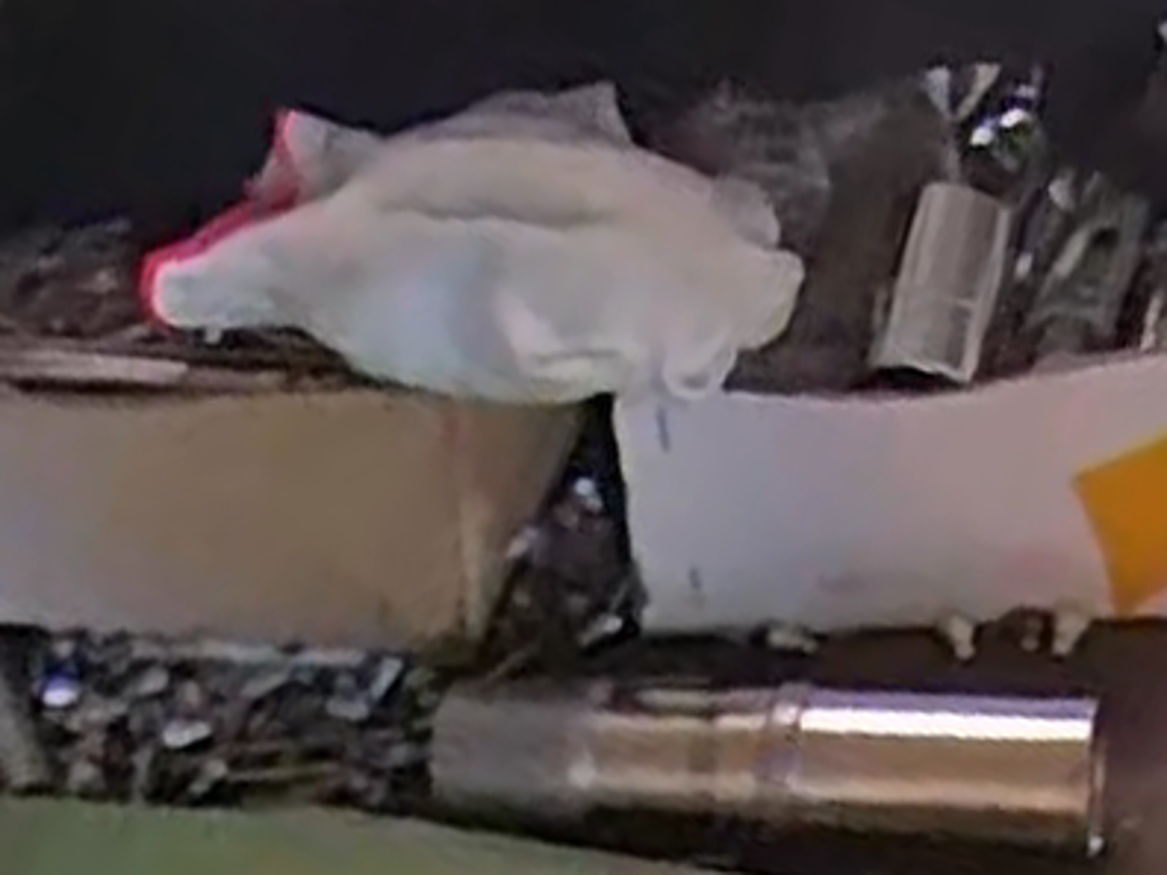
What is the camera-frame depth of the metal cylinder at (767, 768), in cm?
42.6
